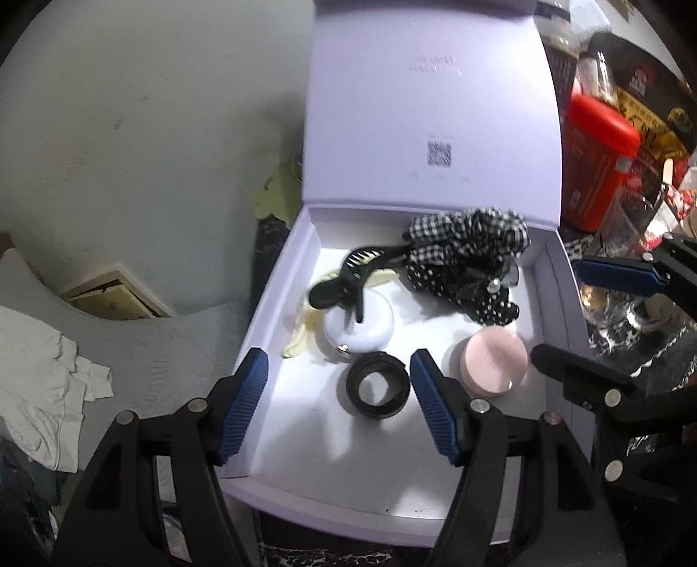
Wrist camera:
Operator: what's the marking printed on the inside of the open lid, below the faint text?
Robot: it's a small square qr code.
Operator: Which sits in front relative to the camera, the spot at [322, 218] or the spot at [481, 256]? Tell me briefly.
Robot: Closer: the spot at [481, 256]
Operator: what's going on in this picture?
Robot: a gripper is reaching into an open box with a few small items and some bunched-up fabric inside, with clutter off to the side.
Operator: How much distance separates the camera from the spot at [138, 357]? (in cm) Tell me briefly.
Robot: Approximately 52.4 centimetres.
Operator: the depth at the lavender box @ [279, 305]? (in cm) Tell me briefly.
Robot: Looks like 19.4 centimetres.
Operator: Would the pink compact @ [492, 367] be farther from the viewpoint than the spot at [227, 330]?
Robot: no
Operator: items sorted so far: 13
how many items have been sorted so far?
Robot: 13 items have been sorted so far.
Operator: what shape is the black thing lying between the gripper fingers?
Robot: ring
